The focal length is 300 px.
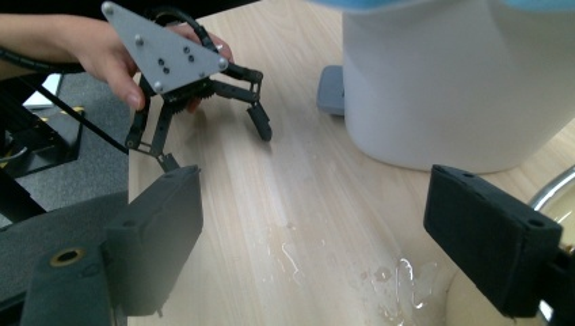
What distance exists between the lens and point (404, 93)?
20.8 cm

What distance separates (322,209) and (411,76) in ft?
0.447

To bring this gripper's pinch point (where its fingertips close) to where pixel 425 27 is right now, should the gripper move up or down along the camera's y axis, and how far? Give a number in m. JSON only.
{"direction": "up", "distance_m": 0.084}

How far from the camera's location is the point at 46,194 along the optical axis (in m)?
1.184

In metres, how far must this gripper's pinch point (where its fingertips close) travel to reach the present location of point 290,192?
0.175

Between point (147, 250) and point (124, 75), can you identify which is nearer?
point (147, 250)

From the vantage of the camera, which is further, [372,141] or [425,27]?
[372,141]

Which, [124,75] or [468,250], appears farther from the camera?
[124,75]

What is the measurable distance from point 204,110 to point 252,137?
0.082 metres

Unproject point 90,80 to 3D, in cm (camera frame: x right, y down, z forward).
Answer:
(-105.7, -44.6, 157.4)

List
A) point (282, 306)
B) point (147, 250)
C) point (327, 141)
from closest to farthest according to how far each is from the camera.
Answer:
point (147, 250)
point (282, 306)
point (327, 141)

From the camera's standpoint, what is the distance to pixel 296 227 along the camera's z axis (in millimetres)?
265

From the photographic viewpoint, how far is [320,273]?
240 mm

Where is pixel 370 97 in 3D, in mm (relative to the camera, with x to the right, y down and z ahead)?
(66, -52, 229)

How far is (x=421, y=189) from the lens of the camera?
271 millimetres

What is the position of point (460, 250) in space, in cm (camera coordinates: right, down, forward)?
(4.9, 2.5, 8.3)

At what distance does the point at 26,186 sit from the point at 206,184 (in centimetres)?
136.3

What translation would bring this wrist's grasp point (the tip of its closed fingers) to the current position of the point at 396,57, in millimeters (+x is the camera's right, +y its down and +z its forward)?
(62, -76, 75)

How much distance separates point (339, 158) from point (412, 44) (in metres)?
0.145

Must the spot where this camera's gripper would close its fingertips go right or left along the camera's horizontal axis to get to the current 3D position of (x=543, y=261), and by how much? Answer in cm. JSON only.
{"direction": "right", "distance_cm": 4.7}

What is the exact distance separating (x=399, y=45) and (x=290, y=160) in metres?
0.159

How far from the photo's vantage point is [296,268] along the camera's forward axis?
0.245 meters

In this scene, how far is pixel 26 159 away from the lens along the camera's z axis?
129.0 cm

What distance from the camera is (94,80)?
156.9 cm

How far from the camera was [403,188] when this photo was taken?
274mm

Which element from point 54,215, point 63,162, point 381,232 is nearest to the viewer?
point 381,232

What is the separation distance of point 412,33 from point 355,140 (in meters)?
0.136
